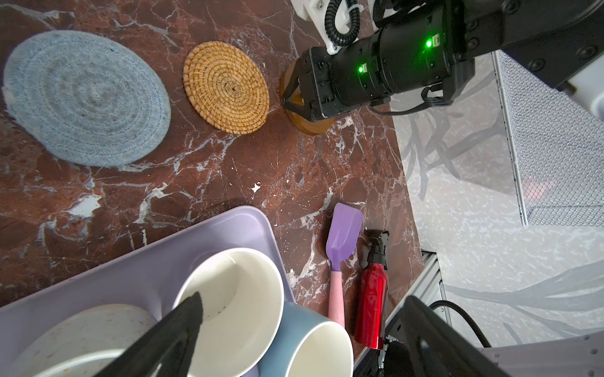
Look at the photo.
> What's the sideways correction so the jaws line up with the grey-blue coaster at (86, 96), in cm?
left 18.0 centimeters
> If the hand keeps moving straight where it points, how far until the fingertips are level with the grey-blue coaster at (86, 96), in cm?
13.4 centimeters
